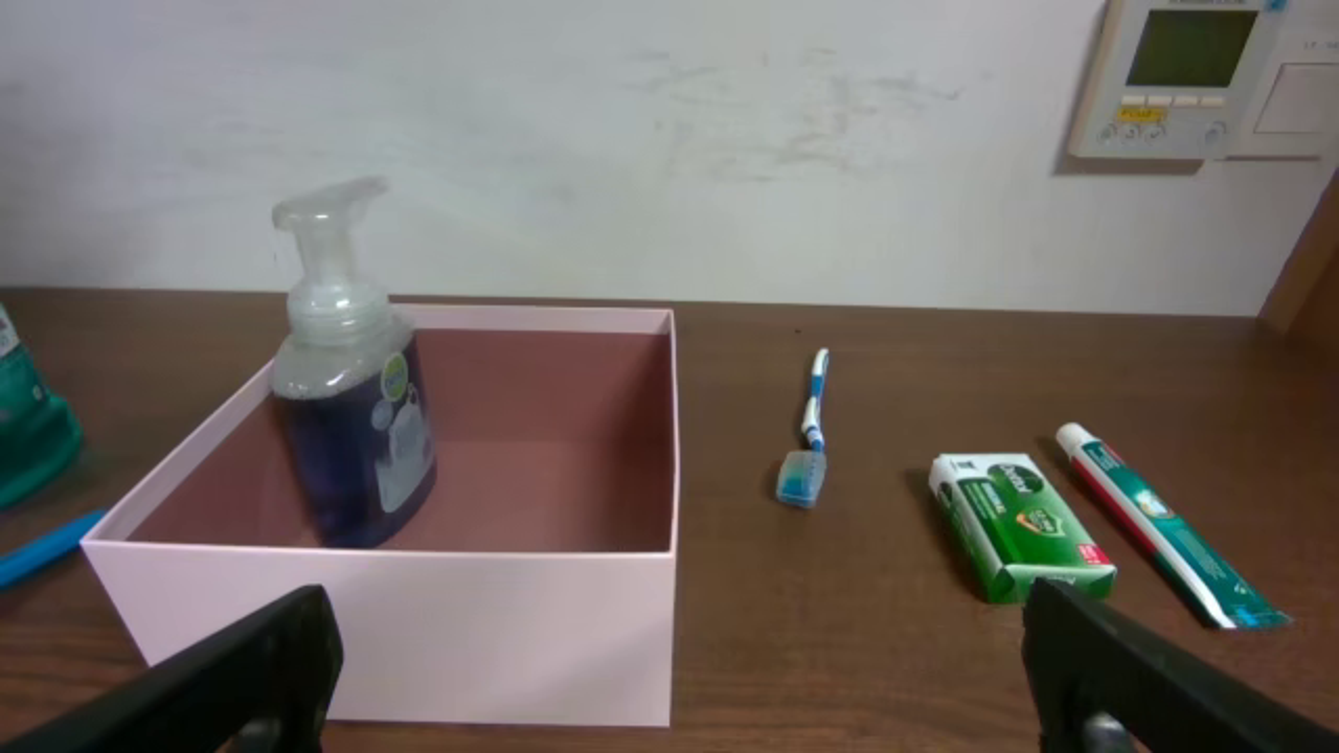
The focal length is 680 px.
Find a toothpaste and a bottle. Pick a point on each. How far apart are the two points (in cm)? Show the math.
Toothpaste: pixel (1229, 603), depth ≈ 30.9 cm
Bottle: pixel (350, 396), depth ≈ 29.8 cm
Offset in the image plane ≈ 40.9 cm
Depth offset = 30.9 - 29.8 = 1.1 cm
Total distance = √(offset in the image plane² + depth offset²) = √(40.9² + 1.1²) = 40.9 cm
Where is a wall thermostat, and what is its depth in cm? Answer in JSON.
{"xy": [1183, 49], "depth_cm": 50.5}
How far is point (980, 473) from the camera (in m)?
0.36
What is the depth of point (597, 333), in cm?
38.1
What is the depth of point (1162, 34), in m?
0.50
